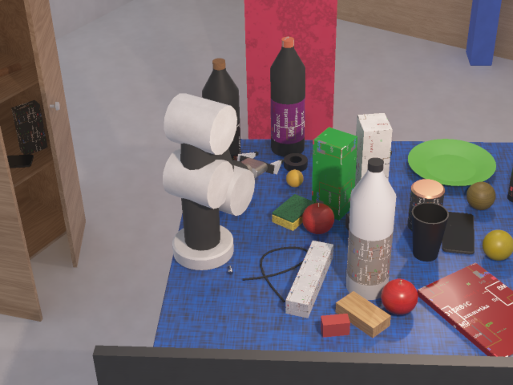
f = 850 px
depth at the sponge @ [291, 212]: 197 cm
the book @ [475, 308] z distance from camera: 171 cm
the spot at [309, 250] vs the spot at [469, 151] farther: The spot at [469, 151]
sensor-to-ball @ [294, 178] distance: 207 cm
